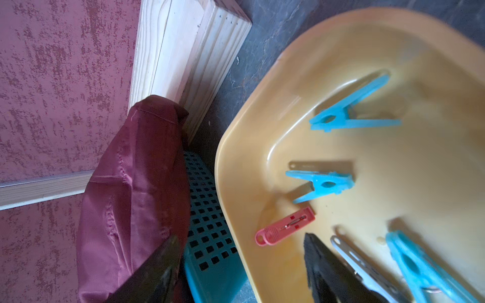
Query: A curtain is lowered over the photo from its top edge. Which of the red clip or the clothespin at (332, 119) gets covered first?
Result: the clothespin
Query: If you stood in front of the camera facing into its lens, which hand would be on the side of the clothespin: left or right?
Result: left
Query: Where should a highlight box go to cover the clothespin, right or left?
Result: right
